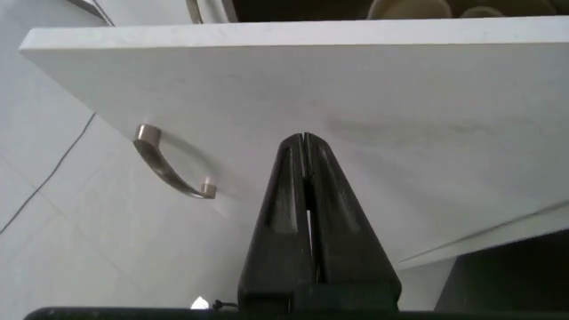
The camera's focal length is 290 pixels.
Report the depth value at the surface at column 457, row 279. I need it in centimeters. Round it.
77 cm
